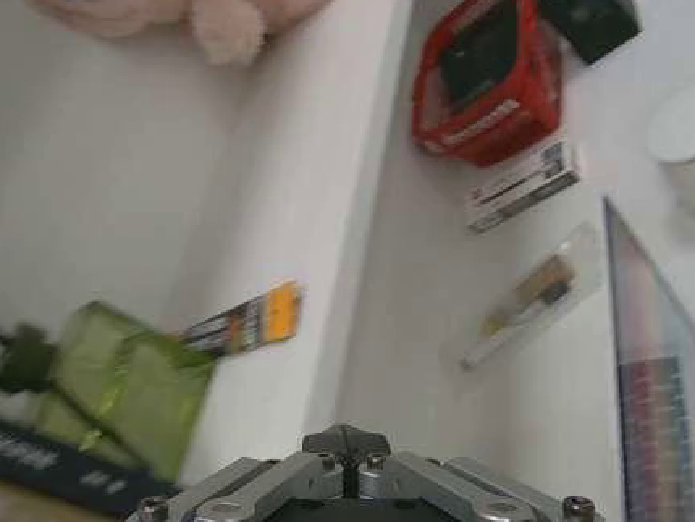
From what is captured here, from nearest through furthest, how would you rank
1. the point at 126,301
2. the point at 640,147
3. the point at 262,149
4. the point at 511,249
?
the point at 126,301, the point at 262,149, the point at 640,147, the point at 511,249

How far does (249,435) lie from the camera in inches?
12.94

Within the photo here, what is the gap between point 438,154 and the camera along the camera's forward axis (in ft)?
2.807

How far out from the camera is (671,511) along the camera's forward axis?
0.349m

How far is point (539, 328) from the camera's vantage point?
67.5cm

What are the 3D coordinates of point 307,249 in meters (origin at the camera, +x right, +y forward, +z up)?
(-0.024, 0.386, 0.006)

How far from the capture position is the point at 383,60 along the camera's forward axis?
45.0 cm

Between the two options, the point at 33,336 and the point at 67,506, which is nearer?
the point at 67,506

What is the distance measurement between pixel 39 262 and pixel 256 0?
1.077 feet

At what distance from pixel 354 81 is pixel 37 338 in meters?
0.274

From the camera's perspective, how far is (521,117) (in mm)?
795

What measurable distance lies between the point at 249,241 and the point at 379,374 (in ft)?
0.896

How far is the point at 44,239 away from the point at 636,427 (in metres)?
0.426

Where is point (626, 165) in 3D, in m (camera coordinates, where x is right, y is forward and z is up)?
(0.298, 0.704, 0.101)

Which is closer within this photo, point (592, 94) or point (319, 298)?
point (319, 298)

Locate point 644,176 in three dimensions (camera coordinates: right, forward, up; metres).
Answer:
(0.305, 0.679, 0.086)

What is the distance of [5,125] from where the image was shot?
0.494 meters

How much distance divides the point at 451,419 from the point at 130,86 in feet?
1.567

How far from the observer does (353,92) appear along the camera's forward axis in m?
0.456

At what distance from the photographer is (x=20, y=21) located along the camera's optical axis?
534mm

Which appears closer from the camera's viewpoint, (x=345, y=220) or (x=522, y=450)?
(x=345, y=220)

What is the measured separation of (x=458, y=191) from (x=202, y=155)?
1.305 feet

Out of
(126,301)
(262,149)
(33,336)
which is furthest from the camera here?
(262,149)
